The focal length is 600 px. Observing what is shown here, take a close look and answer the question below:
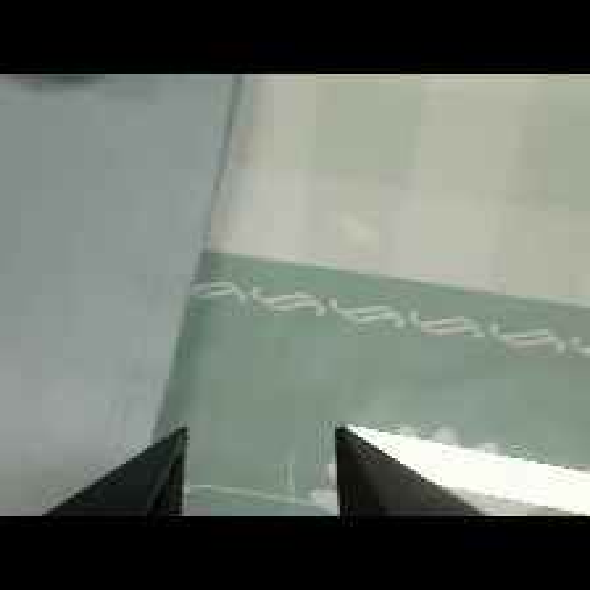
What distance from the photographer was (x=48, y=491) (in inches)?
14.11

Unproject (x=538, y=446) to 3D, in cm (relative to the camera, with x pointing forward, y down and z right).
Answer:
(30.3, 5.9, 14.2)

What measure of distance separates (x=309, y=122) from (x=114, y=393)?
0.558ft

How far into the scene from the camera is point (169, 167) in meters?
0.261

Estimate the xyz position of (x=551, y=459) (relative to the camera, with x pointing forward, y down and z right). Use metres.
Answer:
(0.306, 0.066, 0.149)

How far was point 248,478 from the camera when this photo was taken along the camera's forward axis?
0.335 m

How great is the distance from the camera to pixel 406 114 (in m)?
0.243

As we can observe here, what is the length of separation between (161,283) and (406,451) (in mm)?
153

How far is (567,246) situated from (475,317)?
48 mm

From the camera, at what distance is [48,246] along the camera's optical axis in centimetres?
28.4

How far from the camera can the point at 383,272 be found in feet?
0.896

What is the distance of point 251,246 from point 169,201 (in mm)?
41

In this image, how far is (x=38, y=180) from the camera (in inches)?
10.60

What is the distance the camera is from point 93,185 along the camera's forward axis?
0.268 metres

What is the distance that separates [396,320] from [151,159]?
0.434ft

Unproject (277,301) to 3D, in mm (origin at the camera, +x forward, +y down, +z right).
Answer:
(285, -13, 10)

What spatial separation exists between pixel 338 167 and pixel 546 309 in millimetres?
114

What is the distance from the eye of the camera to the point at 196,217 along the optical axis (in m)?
0.270
